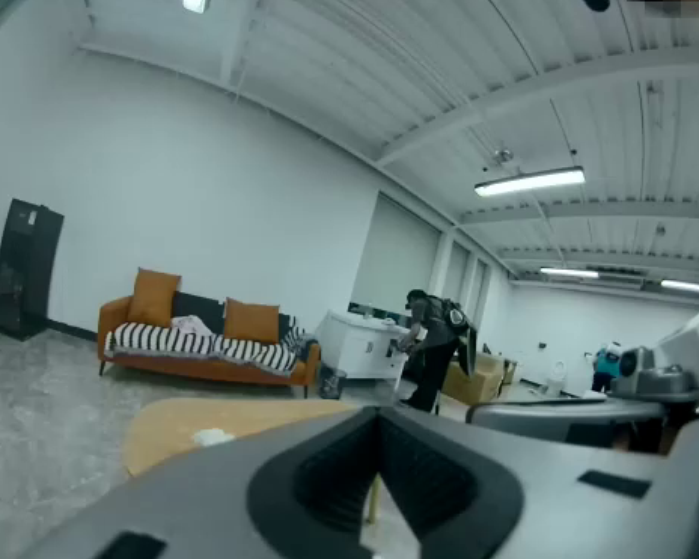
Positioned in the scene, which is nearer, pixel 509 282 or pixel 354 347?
pixel 354 347

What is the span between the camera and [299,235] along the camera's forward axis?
247.5cm

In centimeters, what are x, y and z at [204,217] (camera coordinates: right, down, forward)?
(-137.5, -59.1, 198.2)

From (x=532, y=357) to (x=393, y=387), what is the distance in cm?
432.7

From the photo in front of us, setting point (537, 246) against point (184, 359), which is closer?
point (184, 359)

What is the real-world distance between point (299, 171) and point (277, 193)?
36.6cm

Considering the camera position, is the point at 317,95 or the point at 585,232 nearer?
the point at 317,95

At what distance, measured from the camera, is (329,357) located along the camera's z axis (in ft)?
7.850

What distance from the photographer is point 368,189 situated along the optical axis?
2.904 meters

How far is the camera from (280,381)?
5.695 feet

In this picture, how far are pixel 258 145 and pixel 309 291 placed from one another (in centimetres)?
166.7

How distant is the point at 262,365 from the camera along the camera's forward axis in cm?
165.3

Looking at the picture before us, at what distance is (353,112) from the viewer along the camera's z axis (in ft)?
7.118

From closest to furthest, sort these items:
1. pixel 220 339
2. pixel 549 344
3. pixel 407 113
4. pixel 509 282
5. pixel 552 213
pixel 220 339 → pixel 407 113 → pixel 552 213 → pixel 549 344 → pixel 509 282

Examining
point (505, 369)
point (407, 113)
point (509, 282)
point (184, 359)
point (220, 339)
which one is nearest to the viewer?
point (184, 359)

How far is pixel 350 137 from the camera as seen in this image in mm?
2486

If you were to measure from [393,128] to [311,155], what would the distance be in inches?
38.35

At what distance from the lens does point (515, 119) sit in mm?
1489

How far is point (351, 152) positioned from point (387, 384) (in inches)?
117.76

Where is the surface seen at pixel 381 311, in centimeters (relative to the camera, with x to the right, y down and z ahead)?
(47.4, 46.8, 330.2)

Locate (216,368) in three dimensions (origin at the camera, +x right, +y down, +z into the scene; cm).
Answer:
(-97.8, 62.3, 148.2)

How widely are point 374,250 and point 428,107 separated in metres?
1.889

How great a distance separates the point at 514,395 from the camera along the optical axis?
312.1 cm
